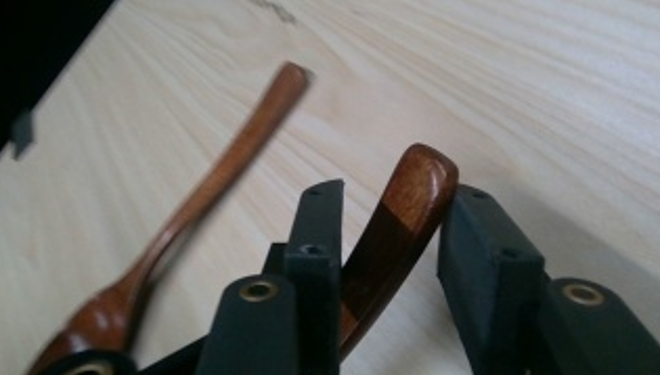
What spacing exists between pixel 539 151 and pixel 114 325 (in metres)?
0.170

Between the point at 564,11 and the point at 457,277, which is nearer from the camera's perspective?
the point at 457,277

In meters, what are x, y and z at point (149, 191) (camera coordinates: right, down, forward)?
(-0.088, 0.002, 0.226)

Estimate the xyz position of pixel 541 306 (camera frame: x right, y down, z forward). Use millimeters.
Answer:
(31, 18, 65)

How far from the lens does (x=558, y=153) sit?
0.122 meters

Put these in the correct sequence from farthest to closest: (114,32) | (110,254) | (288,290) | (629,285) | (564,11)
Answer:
(114,32) → (110,254) → (564,11) → (629,285) → (288,290)

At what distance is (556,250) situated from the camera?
0.113 m

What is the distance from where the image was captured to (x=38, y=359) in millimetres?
195

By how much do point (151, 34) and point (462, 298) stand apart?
0.914ft

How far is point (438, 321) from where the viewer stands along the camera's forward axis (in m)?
0.123

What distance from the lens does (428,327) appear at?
12.4 centimetres

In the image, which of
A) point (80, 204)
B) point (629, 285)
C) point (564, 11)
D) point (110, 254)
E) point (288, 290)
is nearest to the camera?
point (288, 290)

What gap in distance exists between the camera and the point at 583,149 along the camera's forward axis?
0.118 m

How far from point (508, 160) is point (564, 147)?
15 millimetres

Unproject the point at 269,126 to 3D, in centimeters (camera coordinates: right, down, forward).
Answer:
(-2.5, -2.5, 18.9)

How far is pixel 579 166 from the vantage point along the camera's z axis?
0.117 m

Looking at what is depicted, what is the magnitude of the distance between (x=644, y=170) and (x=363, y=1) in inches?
5.05

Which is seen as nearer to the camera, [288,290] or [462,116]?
[288,290]

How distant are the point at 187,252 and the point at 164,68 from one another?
0.127 metres

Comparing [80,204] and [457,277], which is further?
[80,204]

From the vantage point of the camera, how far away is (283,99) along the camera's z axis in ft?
0.619

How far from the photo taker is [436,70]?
15.6 centimetres

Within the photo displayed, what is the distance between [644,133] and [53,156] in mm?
328
